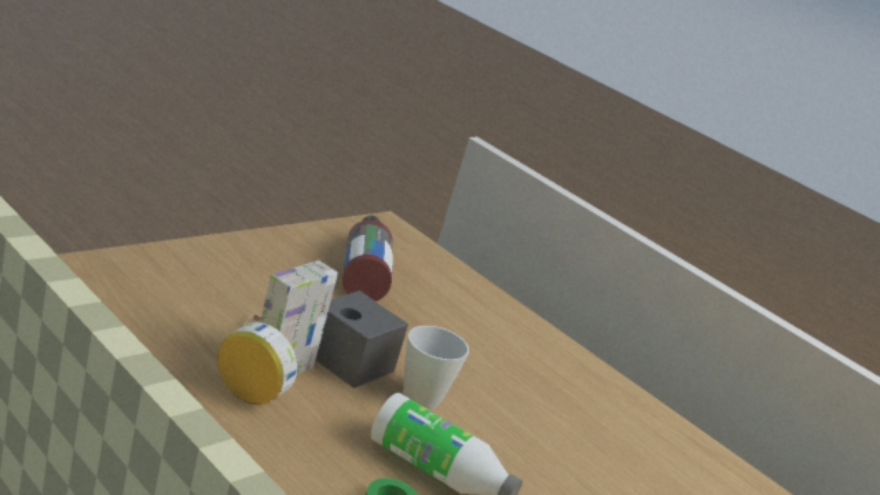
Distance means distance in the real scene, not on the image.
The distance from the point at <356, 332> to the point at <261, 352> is 13.4 centimetres.
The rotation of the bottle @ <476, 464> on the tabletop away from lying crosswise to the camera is 31°.
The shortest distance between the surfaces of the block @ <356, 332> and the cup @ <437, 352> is 1.9 centimetres.
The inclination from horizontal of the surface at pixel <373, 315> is 0°.
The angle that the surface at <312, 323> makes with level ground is 90°.
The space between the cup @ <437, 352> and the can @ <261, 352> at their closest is 13.6 centimetres.
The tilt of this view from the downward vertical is 66°.
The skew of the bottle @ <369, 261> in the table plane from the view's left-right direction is 88°.
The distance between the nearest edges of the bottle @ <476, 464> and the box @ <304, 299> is 13.2 centimetres.
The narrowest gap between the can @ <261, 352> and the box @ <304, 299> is 1.0 centimetres.
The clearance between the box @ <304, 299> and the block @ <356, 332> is 1.4 centimetres.
